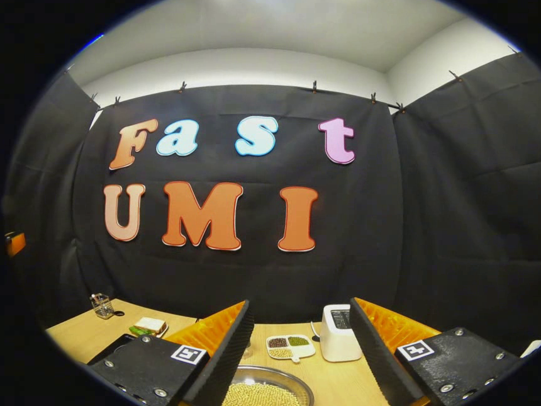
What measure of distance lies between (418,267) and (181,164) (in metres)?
1.215

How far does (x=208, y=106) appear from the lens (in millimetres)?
948

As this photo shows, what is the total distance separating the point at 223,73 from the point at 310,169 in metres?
1.818

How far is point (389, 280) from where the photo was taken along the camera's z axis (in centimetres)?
78.5

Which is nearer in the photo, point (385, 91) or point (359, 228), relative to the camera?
point (359, 228)

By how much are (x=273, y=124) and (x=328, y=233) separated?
2.080ft

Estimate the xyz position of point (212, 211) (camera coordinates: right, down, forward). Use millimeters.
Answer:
(-243, 39, 815)

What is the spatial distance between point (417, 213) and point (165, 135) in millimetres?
1344

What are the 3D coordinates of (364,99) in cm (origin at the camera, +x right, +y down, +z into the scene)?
(56.2, -76.3, 101.6)

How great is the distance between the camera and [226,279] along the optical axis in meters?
0.781

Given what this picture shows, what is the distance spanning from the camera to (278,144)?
89.8 cm

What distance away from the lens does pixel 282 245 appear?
821 millimetres

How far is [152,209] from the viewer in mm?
822

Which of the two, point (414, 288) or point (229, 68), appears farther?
point (229, 68)

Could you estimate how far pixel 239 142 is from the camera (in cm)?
88.6

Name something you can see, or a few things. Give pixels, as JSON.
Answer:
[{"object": "pot", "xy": [263, 403]}]

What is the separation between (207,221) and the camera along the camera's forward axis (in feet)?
2.647

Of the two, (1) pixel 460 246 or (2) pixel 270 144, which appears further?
(2) pixel 270 144
